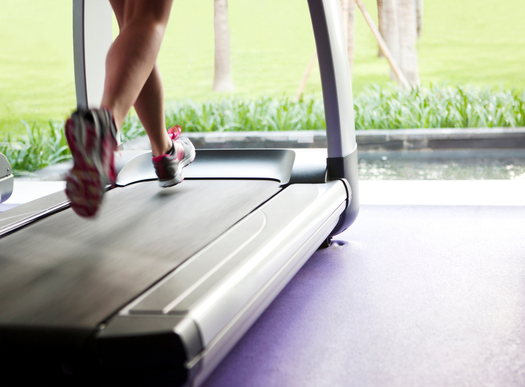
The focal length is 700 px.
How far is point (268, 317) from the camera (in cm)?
193.7
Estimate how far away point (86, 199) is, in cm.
168.9
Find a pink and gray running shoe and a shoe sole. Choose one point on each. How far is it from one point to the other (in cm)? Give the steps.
Pink and gray running shoe: pixel (91, 158), depth ≈ 165.3 cm
Shoe sole: pixel (85, 176), depth ≈ 166.6 cm
Difference in the image plane ≈ 4.4 cm
Depth difference = 166.6 − 165.3 = 1.3 cm
Straight-line distance = √(difference in the image plane² + depth difference²) = √(4.4² + 1.3²) = 4.6 cm
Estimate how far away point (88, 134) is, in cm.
163.8
